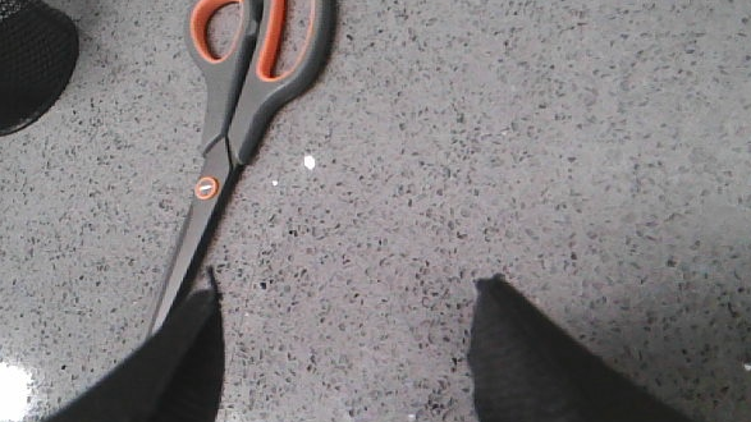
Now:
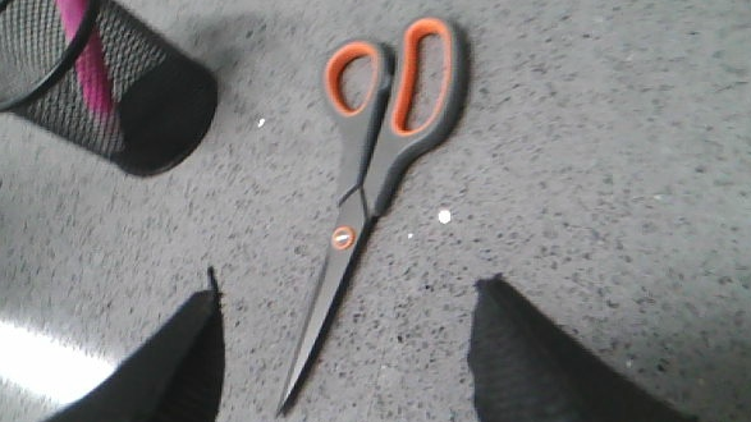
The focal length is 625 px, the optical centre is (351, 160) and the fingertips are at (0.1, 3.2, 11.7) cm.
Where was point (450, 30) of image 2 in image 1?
out of view
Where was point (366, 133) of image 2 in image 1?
[232, 81]
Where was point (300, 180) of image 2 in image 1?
[164, 133]
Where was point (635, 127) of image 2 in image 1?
[486, 68]
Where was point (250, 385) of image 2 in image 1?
[110, 345]
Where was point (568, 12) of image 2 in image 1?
out of view
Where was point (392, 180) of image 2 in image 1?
[257, 128]
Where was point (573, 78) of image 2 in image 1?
[433, 23]
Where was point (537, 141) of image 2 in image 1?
[399, 84]
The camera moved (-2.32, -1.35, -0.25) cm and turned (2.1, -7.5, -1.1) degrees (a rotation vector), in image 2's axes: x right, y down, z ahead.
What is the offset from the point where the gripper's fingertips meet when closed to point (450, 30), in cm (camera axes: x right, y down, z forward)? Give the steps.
Match in image 1: out of view, so can't triangulate
Estimated depth ≈ 30.0 cm
Right of the camera = (x - centre x) · depth / focal length = (450 - 351) · 30.0 / 625 = 4.8 cm
Down from the camera = (y - centre y) · depth / focal length = (30 - 160) · 30.0 / 625 = -6.2 cm
From the fingertips = (right, down, depth) - fingertips = (4.8, -6.2, 30.0) - (0.1, 3.2, 11.7) = (4.7, -9.4, 18.3) cm
Would the fingertips close on that exact spot? no
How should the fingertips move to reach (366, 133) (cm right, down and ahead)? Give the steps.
Match in image 1: (232, 81)
Lens distortion: small
With the camera's turn undone = (232, 81) rotated by (-2.1, 7.5, 1.1) degrees = (317, 104)
Parallax in x = 317 - 366 = -49 px
Pixels from centre = 317 - 351 = -34 px
Depth = (focal length · move right - pixels from centre · move ahead) / parallax = (625 · (-2.32) - (-34) · (-0.25)) / (-49) = (-1450 - 8.5) / (-49) = -1458.5 / (-49) = 29.8 cm
Right of the camera = (x - centre x) · depth / focal length = (366 - 351) · 29.8 / 625 = 0.7 cm
Down from the camera = (y - centre y) · depth / focal length = (133 - 160) · 29.8 / 625 = -1.3 cm
From the fingertips = (right, down, depth) - fingertips = (0.7, -1.3, 29.8) - (0.1, 3.2, 11.7) = (0.6, -4.5, 18.1) cm
Would the fingertips close on that exact spot? no
